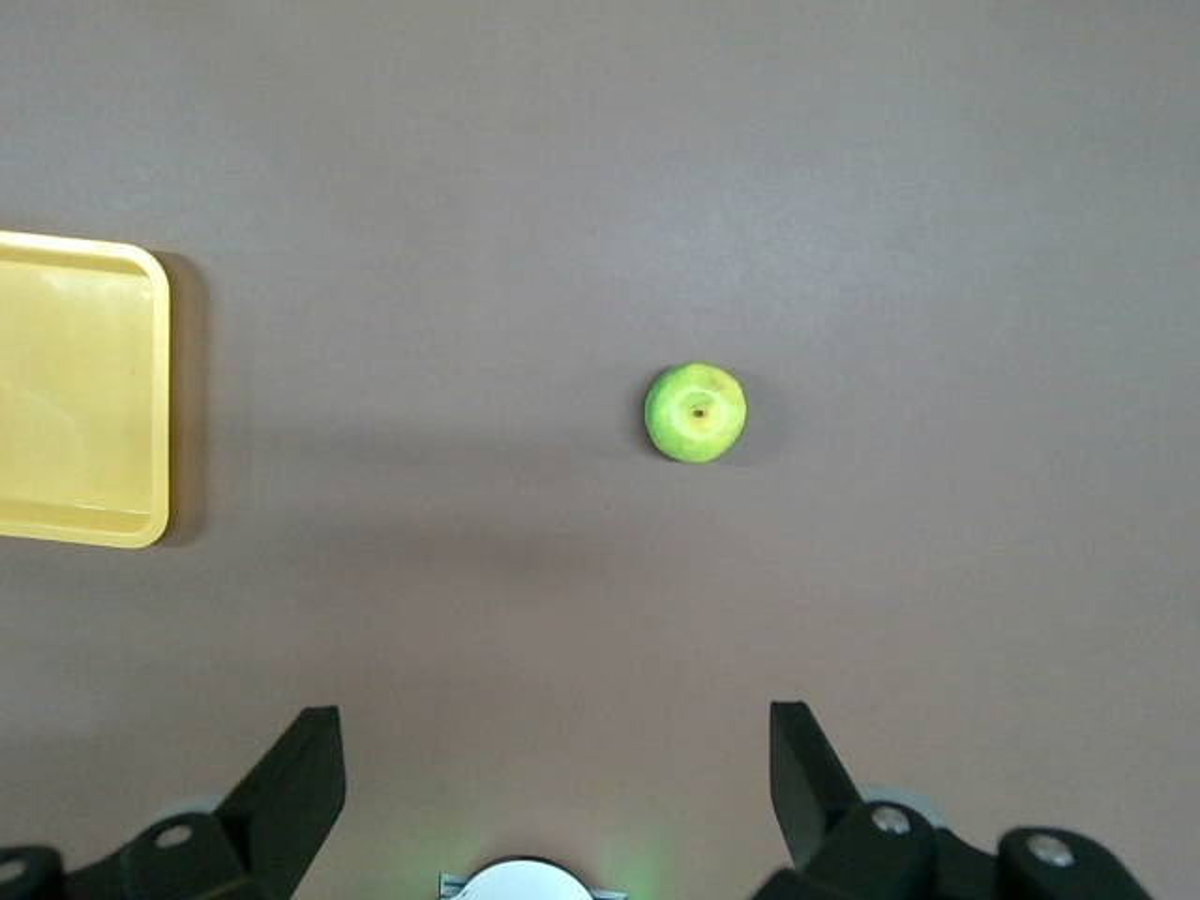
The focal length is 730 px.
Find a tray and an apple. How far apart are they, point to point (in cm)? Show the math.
Tray: pixel (85, 304), depth ≈ 62.7 cm
Apple: pixel (694, 402), depth ≈ 57.1 cm
Difference in the image plane ≈ 53.2 cm
Depth difference = 62.7 - 57.1 = 5.6 cm
Distance = sqrt(difference in the image plane^2 + depth difference^2) = sqrt(53.2^2 + 5.6^2) = 53.5 cm
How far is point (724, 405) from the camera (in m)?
0.571
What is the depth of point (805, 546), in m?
0.649
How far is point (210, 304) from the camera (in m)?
0.631
